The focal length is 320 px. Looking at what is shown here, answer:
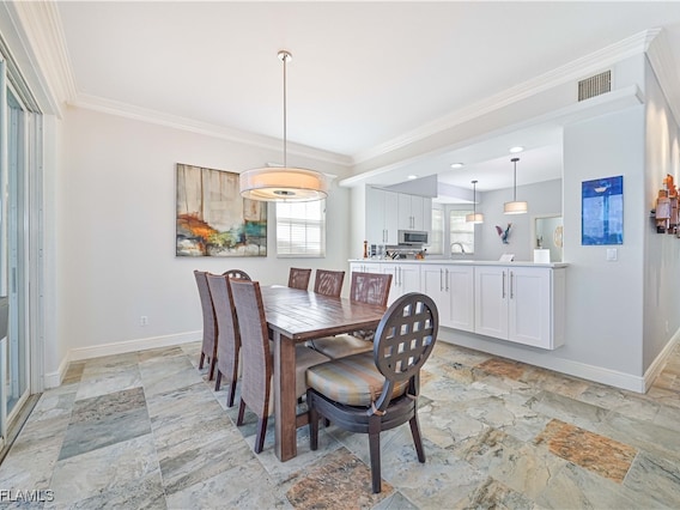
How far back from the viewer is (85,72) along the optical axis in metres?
3.16

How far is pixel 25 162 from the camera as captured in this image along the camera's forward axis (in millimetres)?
2757

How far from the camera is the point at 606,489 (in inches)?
60.5

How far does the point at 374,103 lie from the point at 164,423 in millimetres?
3607

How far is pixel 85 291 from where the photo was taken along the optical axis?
3626mm

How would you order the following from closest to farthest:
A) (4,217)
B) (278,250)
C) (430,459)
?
(430,459)
(4,217)
(278,250)

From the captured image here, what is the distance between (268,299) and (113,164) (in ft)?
8.34

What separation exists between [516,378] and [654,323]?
1.40 meters

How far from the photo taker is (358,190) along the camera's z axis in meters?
5.59

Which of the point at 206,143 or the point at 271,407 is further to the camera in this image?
the point at 206,143

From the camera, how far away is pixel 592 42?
2525 mm

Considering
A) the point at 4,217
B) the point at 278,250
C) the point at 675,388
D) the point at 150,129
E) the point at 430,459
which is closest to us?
the point at 430,459

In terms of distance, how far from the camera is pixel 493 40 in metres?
2.54

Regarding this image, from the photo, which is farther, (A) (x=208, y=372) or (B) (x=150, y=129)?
(B) (x=150, y=129)

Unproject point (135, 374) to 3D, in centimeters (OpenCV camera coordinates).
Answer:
(-195, 114, 319)

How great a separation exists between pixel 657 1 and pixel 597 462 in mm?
2995

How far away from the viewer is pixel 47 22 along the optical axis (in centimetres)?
235

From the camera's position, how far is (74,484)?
171 centimetres

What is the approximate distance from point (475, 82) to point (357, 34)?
1.38m

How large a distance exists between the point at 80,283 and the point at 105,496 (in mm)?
2708

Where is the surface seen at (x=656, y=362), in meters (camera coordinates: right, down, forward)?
(3.05, 1.03, 2.96)

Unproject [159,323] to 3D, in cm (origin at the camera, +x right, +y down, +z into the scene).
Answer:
(-219, 84, 406)

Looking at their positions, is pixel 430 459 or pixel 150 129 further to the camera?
pixel 150 129
